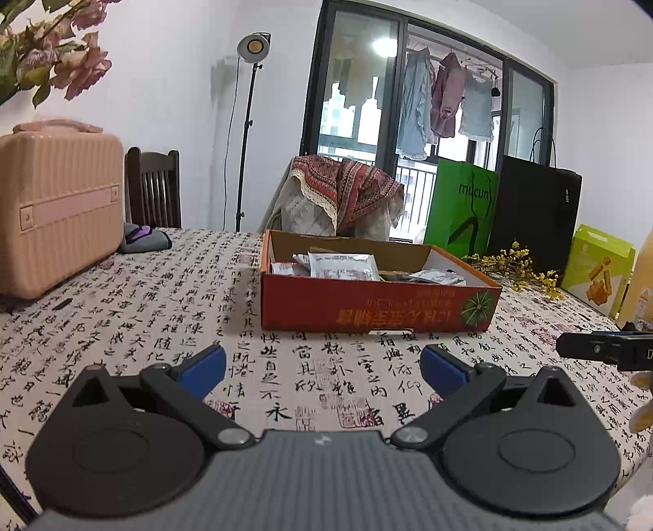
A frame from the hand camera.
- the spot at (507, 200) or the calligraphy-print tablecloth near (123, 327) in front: calligraphy-print tablecloth near (123, 327)
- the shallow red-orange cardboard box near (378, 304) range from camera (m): 0.349
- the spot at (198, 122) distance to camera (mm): 1382
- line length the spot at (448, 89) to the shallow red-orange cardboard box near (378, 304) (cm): 295.9
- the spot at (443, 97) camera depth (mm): 2428
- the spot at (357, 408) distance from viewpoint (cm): 24.0
